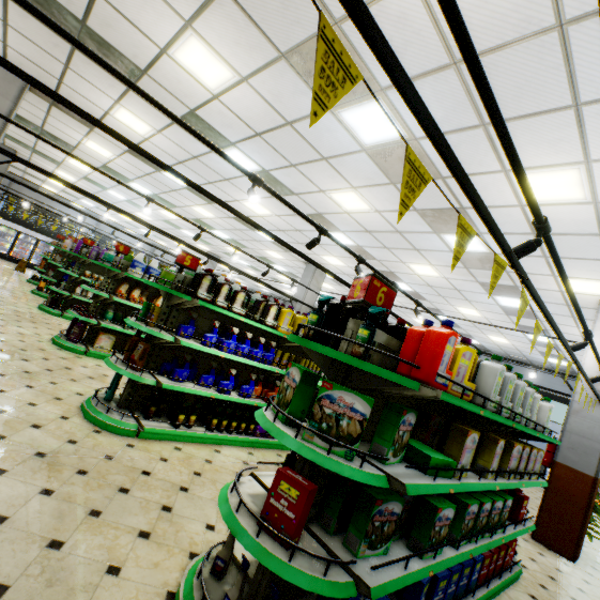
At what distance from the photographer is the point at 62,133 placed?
33.0 feet

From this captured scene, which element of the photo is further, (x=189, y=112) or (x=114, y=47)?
(x=189, y=112)

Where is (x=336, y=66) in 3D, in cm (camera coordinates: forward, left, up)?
(104, -11, 70)

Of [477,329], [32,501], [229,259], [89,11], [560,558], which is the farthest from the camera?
[229,259]

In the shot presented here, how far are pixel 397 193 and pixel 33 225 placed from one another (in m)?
26.0

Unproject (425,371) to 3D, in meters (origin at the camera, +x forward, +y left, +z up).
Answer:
(2.22, -0.82, -0.47)

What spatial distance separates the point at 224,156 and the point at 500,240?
264cm

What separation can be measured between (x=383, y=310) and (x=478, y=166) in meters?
3.65

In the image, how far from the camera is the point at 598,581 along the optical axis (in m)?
5.59

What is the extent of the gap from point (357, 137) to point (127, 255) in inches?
226

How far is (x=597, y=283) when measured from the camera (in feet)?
21.4

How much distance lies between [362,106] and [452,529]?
477cm

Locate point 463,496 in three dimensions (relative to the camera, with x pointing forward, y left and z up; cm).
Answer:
(305, -148, -178)

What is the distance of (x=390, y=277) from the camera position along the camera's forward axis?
11415 millimetres

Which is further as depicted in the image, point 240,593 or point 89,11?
point 89,11

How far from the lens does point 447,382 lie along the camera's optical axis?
2344 mm

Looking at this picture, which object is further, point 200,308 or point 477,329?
point 477,329

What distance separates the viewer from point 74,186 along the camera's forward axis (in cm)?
571

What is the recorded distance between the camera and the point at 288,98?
487 centimetres

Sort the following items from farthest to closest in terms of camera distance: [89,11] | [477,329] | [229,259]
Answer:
[229,259]
[477,329]
[89,11]

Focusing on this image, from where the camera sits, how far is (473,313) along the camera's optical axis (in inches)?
466

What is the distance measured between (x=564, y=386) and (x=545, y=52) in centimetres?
1679

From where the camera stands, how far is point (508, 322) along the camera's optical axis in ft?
36.8
